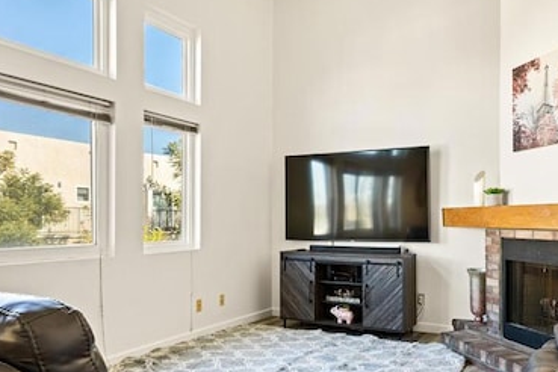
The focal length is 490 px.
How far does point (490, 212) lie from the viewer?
3.58m

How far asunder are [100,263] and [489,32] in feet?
12.6

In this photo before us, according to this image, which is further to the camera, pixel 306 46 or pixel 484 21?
pixel 306 46

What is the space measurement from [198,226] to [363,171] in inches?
65.9

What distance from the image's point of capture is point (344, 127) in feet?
16.9

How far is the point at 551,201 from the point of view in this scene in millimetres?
3318

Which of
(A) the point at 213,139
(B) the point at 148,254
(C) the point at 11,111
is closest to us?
(C) the point at 11,111

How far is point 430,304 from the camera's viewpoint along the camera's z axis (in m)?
4.55

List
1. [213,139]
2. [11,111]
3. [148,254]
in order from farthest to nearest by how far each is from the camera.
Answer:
1. [213,139]
2. [148,254]
3. [11,111]

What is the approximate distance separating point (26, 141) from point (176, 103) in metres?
1.30

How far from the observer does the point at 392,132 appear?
16.0 feet

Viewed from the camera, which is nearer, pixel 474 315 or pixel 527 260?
pixel 527 260

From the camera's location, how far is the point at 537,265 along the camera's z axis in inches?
135

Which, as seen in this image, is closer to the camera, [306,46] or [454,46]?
[454,46]

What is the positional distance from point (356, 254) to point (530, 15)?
249 cm

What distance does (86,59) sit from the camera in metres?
3.84

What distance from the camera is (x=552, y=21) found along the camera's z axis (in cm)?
345

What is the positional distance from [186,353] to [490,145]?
3180 mm

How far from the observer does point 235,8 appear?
17.0 feet

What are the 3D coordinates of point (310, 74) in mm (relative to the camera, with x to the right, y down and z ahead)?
(362, -1191, 5433)

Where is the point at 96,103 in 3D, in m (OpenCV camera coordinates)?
(-1.30, -0.58, 3.78)

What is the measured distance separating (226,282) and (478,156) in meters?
2.68

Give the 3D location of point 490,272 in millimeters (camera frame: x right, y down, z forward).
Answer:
(1744, 714, 3834)
